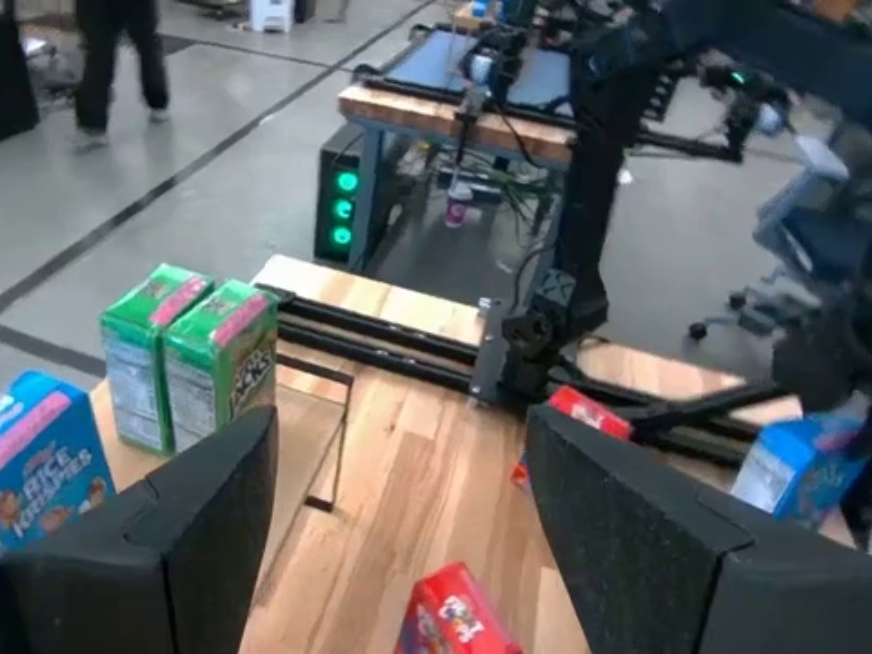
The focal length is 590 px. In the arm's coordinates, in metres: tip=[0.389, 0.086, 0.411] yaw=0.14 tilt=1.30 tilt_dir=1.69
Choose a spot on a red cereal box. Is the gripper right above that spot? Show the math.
Red cereal box: pixel (451, 625)
Going straight down, the gripper lands: below the picture
Error right in the picture ≈ 0.075 m
Error up in the picture ≈ 0.121 m
Picture right, in the arm's axes = (cos(yaw), sin(yaw)) = (cos(0.14), sin(0.14)) = (0.990, 0.140)
Picture up, in the arm's axes = (-sin(yaw), cos(yaw)) = (-0.140, 0.990)
Move = error right * picture right + error up * picture up = 0.075 * (0.990, 0.140) + 0.121 * (-0.140, 0.990) = (0.057, 0.130) m
New position = tip + move = (0.389, 0.086) + (0.057, 0.130) = (0.446, 0.216) m
Distance to move = sqrt(0.057^2 + 0.130^2) = 0.142 m
Lined up (within 0.02 m)? 0.142 >= 0.02, so no
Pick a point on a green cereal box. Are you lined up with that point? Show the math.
Green cereal box: pixel (148, 309)
Going straight down, the gripper lands: below the picture
Error right in the picture ≈ -0.132 m
Error up in the picture ≈ 0.233 m
Picture right, in the arm's axes = (cos(yaw), sin(yaw)) = (cos(0.14), sin(0.14)) = (0.990, 0.140)
Picture up, in the arm's axes = (-sin(yaw), cos(yaw)) = (-0.140, 0.990)
Move = error right * picture right + error up * picture up = -0.132 * (0.990, 0.140) + 0.233 * (-0.140, 0.990) = (-0.163, 0.212) m
New position = tip + move = (0.389, 0.086) + (-0.163, 0.212) = (0.226, 0.298) m
Distance to move = sqrt((-0.163)^2 + 0.212^2) = 0.267 m
Lined up (within 0.02 m)? 0.267 >= 0.02, so no
